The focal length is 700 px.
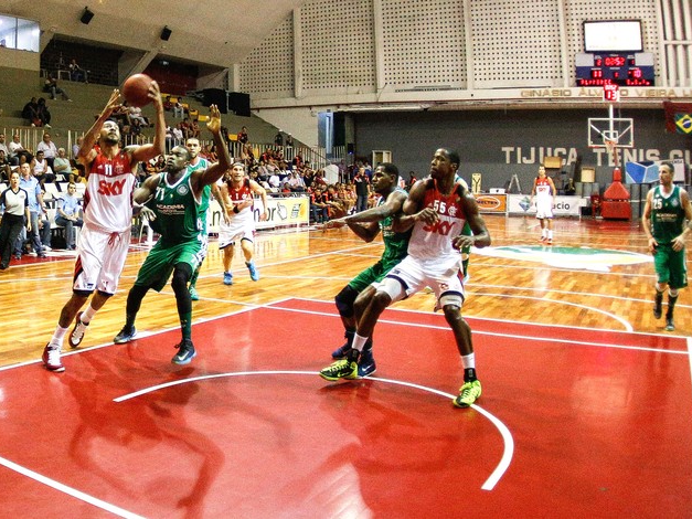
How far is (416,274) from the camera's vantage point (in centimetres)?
523

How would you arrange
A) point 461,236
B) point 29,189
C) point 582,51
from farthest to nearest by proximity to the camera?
point 582,51 → point 29,189 → point 461,236

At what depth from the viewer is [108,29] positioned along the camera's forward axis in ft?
86.6

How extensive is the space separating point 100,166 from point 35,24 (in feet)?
70.0

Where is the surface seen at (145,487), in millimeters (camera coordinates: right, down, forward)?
(-994, 1128, 3503)

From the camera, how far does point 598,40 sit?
1135 inches

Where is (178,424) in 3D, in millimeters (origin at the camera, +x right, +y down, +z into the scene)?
(-1054, 1037, 4444)

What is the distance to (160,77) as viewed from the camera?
32175 millimetres

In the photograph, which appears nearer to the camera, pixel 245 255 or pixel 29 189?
pixel 245 255

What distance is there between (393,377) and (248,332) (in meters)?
2.08

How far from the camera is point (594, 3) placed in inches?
1147

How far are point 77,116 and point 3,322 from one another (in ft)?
57.9

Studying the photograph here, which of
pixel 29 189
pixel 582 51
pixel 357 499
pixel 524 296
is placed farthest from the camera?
pixel 582 51

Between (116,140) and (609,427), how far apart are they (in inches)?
175

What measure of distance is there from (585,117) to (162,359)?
93.0ft

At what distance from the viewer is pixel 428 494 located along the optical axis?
344 centimetres

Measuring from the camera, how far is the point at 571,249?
16.2 metres

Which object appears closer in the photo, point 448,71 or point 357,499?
point 357,499

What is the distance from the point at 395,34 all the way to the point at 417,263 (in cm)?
2778

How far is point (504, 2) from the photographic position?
2986cm

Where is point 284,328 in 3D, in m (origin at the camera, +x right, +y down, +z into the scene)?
(-0.65, 0.72, 7.39)

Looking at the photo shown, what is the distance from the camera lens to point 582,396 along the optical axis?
5.11 meters

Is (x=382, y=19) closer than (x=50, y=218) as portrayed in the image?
No
